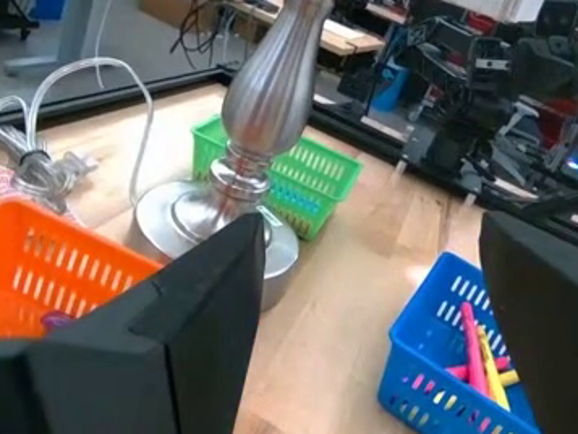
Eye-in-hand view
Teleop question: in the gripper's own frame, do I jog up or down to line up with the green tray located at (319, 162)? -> In gripper coordinates, the vertical direction toward the green tray located at (319, 162) is down.
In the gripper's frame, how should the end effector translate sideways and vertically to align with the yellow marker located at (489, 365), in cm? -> The sideways and vertical offset from the gripper's axis to the yellow marker located at (489, 365) is 10.4 cm right and 21.7 cm down.
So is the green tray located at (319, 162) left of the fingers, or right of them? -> The side of the gripper that the green tray located at (319, 162) is on is the left.
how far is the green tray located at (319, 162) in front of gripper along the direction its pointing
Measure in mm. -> Depth-wise, along the approach, the green tray located at (319, 162) lies in front of the fingers by 423 mm.
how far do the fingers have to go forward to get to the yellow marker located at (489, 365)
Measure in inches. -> In the pointing direction, the distance still to close between the jaws and the yellow marker located at (489, 365) is 7.9 in.
